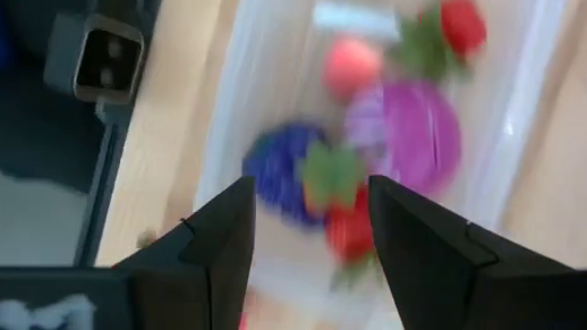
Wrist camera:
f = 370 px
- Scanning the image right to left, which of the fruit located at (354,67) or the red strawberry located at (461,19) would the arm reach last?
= the fruit
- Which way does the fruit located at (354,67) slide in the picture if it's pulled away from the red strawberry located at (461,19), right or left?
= left
